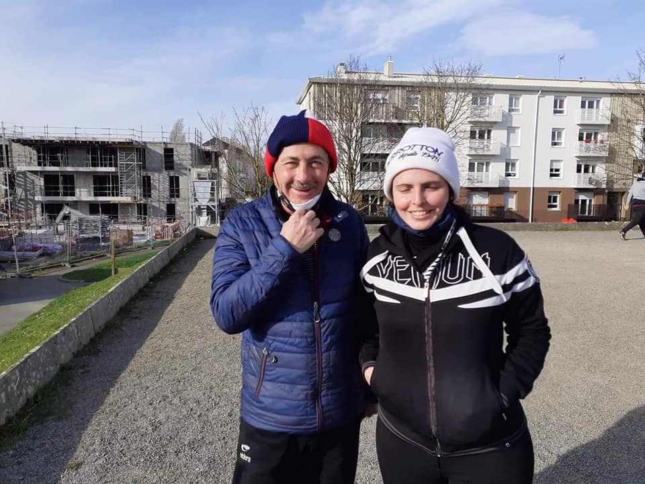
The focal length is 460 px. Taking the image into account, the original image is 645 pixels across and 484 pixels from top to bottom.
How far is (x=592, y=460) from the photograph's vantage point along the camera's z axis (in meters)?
3.25

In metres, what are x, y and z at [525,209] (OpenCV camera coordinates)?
(18.30, -2.94, 41.31)

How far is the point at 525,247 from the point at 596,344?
10.6m

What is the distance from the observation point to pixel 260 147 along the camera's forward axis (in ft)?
92.8

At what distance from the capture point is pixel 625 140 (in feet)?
133

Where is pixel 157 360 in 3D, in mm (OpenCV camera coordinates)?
(-1954, 1405, 5418)

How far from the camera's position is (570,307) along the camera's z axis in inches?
302

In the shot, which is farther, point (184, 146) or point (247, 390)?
point (184, 146)

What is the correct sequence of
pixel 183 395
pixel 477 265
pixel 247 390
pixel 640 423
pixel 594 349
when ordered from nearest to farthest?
pixel 477 265, pixel 247 390, pixel 640 423, pixel 183 395, pixel 594 349

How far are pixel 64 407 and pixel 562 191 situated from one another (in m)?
45.5

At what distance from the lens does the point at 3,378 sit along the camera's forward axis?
3.69 meters

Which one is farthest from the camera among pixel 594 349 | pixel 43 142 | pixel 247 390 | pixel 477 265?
pixel 43 142

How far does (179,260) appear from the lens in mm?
14461

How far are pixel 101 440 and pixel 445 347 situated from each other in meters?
3.08

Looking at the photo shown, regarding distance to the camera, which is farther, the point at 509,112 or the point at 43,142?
the point at 43,142

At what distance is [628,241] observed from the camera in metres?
16.4

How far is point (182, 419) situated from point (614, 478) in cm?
325

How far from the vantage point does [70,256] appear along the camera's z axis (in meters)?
21.6

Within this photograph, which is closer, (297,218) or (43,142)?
(297,218)

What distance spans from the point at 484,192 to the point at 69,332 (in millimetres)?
39744

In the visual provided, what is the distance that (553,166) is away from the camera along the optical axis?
42.1 meters

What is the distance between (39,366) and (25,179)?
54391mm

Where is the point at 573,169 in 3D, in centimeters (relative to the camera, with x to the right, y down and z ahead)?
(2306, -664, 4203)
